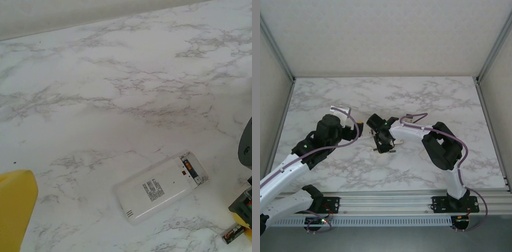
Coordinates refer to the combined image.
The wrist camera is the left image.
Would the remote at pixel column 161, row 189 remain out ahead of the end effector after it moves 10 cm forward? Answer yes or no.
Yes
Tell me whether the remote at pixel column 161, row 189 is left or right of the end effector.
right
